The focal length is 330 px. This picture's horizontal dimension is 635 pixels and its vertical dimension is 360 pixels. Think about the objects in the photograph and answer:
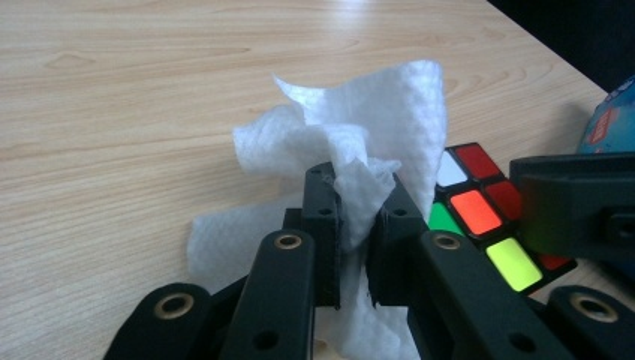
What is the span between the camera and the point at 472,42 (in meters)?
0.34

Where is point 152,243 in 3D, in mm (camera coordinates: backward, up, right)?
(-128, -25, -65)

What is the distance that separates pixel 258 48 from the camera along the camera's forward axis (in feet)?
0.74

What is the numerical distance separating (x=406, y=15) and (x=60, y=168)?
32.7cm

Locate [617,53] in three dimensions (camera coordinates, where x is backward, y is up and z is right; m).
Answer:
(-0.925, 0.364, 0.858)

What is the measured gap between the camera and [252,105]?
190 millimetres

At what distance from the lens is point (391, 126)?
8.4cm

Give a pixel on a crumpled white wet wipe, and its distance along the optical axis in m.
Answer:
(375, 119), 0.086 m

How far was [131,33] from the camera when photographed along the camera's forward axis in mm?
197

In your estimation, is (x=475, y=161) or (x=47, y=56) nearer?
(x=475, y=161)

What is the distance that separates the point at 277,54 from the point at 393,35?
0.420ft

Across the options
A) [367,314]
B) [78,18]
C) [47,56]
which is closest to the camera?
[367,314]

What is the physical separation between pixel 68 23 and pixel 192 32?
0.07 metres

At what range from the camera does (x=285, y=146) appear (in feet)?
0.33

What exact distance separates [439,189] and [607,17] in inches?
48.54

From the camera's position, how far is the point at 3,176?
0.13 metres

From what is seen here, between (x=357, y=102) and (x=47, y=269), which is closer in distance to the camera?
(x=357, y=102)

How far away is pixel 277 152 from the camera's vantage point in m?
0.10
